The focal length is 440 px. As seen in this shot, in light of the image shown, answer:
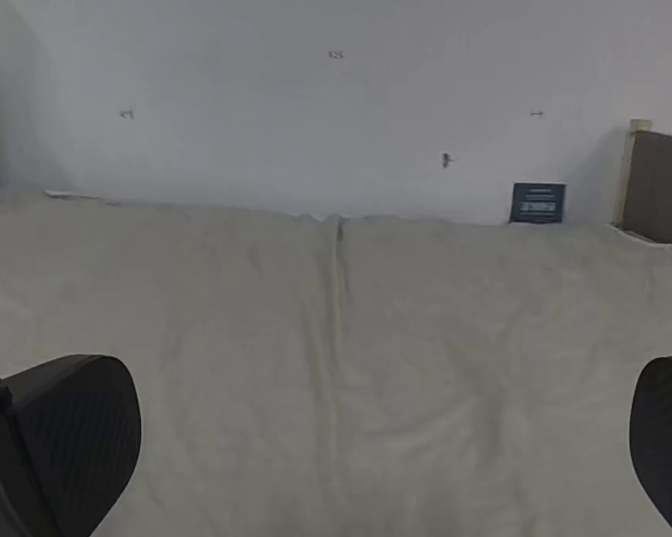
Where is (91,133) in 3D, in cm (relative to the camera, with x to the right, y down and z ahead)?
(-80.7, -38.5, 125.6)

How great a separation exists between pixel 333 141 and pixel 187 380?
0.857 m

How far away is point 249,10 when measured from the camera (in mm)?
1082

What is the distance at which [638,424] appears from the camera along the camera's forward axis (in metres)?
0.087

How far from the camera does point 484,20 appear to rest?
1.054 metres

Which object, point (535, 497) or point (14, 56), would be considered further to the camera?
point (14, 56)

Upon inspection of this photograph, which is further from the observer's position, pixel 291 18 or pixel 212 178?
pixel 212 178

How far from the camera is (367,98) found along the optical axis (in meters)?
1.167

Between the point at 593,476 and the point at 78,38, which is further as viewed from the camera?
the point at 78,38

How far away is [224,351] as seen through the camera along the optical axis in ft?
2.049

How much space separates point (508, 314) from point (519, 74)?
0.782 meters

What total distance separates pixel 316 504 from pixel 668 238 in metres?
1.043

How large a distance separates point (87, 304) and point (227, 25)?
2.852 feet

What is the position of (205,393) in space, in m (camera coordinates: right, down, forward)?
(-0.163, 0.162, 0.540)

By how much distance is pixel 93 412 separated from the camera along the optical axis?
0.272 ft

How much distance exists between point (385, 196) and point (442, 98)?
330 millimetres

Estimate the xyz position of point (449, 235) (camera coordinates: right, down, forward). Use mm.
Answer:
(291, -80, 1106)

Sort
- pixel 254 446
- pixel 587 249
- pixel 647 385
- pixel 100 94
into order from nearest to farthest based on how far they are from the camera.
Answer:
pixel 647 385 < pixel 254 446 < pixel 587 249 < pixel 100 94

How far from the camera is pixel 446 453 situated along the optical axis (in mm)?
466

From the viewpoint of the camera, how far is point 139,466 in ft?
1.384

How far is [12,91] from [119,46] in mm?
500

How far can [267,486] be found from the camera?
0.424 meters

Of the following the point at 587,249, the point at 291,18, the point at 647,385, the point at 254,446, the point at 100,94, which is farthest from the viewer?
the point at 100,94
